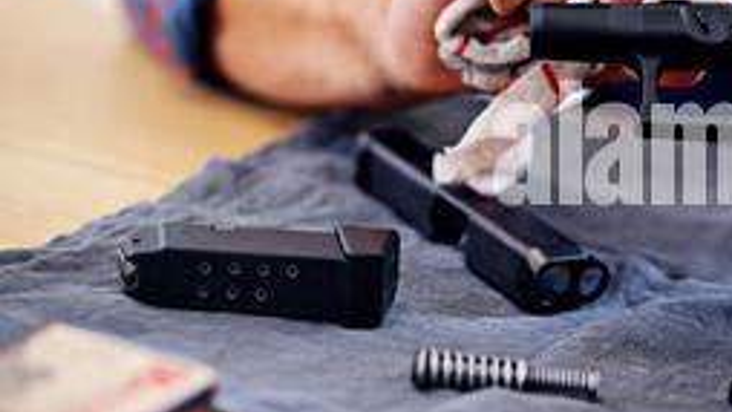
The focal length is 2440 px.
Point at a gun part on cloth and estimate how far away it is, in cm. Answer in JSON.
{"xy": [479, 229], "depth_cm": 92.1}
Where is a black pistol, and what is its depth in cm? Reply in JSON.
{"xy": [727, 50], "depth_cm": 87.3}
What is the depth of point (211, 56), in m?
1.163
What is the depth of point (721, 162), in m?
1.093
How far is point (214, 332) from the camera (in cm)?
83.7
